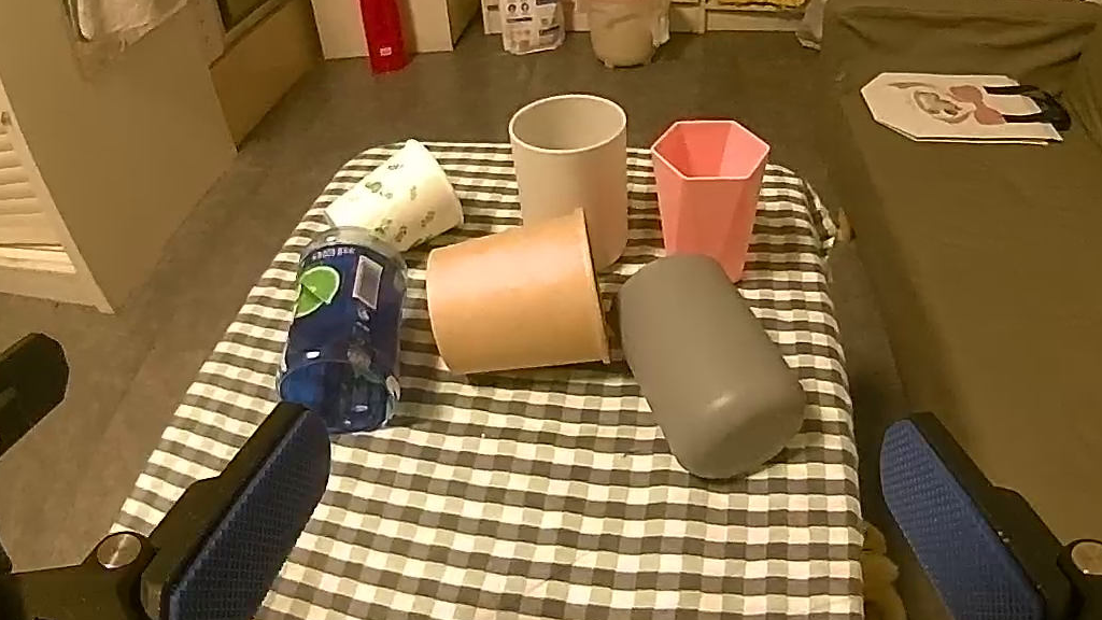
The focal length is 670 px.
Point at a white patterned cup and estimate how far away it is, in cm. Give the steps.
Location: (397, 202)
Edge pixels: (372, 171), (412, 250)
Span in the image = sqrt((412 - 372)^2 + (250 - 171)^2) = 89 px
True span ≈ 6.1 cm
Depth = focal length * true span / span in the image = 670 * 6.1 / 89 = 45.9 cm
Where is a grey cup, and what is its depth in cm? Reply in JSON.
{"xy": [707, 364], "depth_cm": 29.8}
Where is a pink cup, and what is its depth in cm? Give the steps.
Location: (709, 192)
Edge pixels: (656, 184), (757, 206)
Span in the image = sqrt((757 - 656)^2 + (206 - 184)^2) = 103 px
True span ≈ 6.0 cm
Depth = focal length * true span / span in the image = 670 * 6.0 / 103 = 39.0 cm
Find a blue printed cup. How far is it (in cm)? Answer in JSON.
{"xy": [347, 342], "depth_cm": 31.3}
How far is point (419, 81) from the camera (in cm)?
185.9
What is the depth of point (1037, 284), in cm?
68.8
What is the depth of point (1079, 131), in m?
0.946
